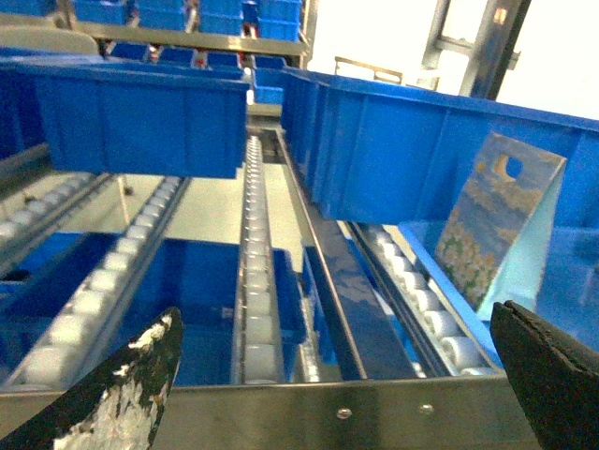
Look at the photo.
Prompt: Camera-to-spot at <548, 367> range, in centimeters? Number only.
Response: 8.2

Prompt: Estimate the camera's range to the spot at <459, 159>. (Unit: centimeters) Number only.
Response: 47.0

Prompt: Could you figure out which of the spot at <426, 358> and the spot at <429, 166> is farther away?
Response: spot at <429, 166>

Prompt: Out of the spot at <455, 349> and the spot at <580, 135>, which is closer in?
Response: spot at <455, 349>

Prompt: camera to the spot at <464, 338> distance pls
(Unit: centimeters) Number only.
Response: 32.5

